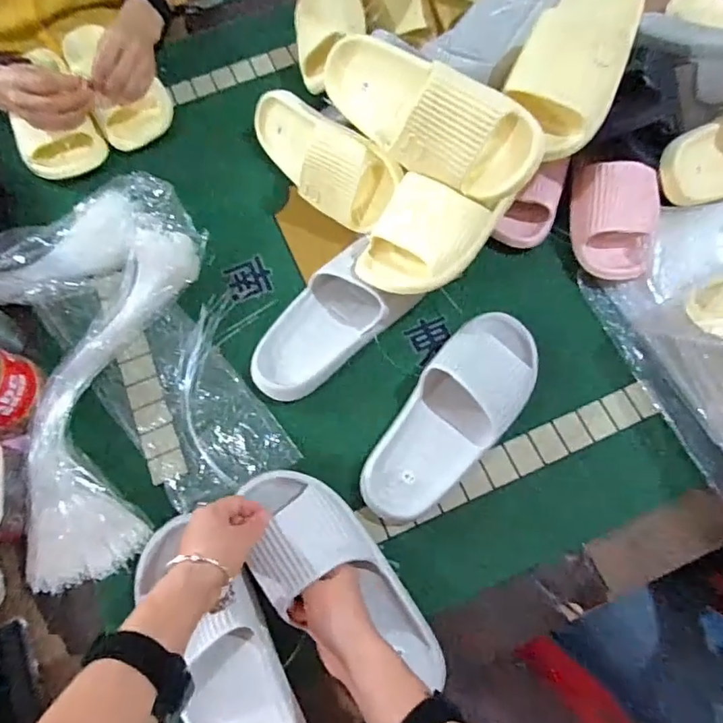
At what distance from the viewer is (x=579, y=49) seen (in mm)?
512

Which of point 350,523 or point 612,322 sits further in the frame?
point 612,322

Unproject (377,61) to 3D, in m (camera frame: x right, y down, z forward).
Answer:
(0.017, -0.327, 0.553)

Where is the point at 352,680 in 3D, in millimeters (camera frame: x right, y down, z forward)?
(-7, 243, 386)

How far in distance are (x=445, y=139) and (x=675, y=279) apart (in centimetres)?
31.0

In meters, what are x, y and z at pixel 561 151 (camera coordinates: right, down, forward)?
(0.213, -0.224, 0.541)

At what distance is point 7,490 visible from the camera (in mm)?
519

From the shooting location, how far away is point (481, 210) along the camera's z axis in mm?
537

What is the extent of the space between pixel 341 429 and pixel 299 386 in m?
0.069

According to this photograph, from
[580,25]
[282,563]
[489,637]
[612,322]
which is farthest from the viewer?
[489,637]

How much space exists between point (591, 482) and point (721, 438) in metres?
0.143

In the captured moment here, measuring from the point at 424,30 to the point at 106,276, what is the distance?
1.810 feet

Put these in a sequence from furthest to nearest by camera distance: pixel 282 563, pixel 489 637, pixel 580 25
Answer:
1. pixel 489 637
2. pixel 580 25
3. pixel 282 563

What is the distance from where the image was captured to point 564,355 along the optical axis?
59.0 cm

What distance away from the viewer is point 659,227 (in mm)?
606

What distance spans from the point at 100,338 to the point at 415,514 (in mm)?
402

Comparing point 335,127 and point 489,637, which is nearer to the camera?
point 335,127

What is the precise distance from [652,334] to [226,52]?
2.451 feet

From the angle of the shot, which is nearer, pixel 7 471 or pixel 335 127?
pixel 7 471

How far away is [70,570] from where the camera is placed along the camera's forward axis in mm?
501

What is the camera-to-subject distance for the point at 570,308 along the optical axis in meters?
0.607

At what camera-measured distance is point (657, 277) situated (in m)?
0.578

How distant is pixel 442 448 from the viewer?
53.5 centimetres
